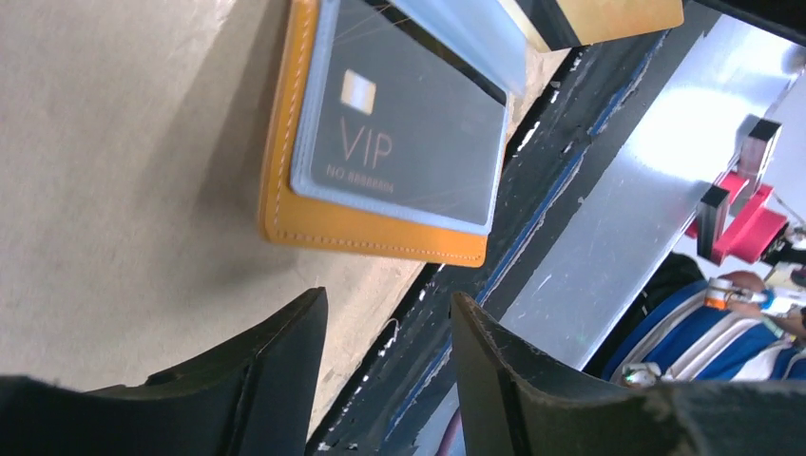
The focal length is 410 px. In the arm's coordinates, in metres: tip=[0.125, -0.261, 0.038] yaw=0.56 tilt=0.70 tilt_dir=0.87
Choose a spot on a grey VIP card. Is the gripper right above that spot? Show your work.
Grey VIP card: at (398, 147)
Where the gripper would land: (338, 251)
Error right in the image: about 0.008 m
Error up in the image: about 0.055 m
Image right, in the arm's axes = (cos(yaw), sin(yaw)) = (cos(0.56), sin(0.56)) = (0.847, 0.531)
Image up, in the arm's axes = (-sin(yaw), cos(yaw)) = (-0.531, 0.847)
Move = error right * image right + error up * image up = 0.008 * (0.847, 0.531) + 0.055 * (-0.531, 0.847) = (-0.022, 0.051) m
Target = tip + move = (0.125, -0.261) + (-0.022, 0.051) = (0.103, -0.210) m
Length of the move = sqrt((-0.022)^2 + 0.051^2) = 0.056 m
Lined up (within 0.02 m)? 0.056 >= 0.02, so no
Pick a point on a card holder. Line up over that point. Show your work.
Card holder: at (303, 222)
Where the gripper would land: (338, 251)
Error right in the image: about -0.027 m
Error up in the image: about 0.048 m
Image right, in the arm's axes = (cos(yaw), sin(yaw)) = (cos(0.56), sin(0.56)) = (0.847, 0.531)
Image up, in the arm's axes = (-sin(yaw), cos(yaw)) = (-0.531, 0.847)
Move = error right * image right + error up * image up = -0.027 * (0.847, 0.531) + 0.048 * (-0.531, 0.847) = (-0.048, 0.026) m
Target = tip + move = (0.125, -0.261) + (-0.048, 0.026) = (0.077, -0.235) m
Length of the move = sqrt((-0.048)^2 + 0.026^2) = 0.055 m
Lined up before moving (within 0.02 m)? 0.055 >= 0.02, so no
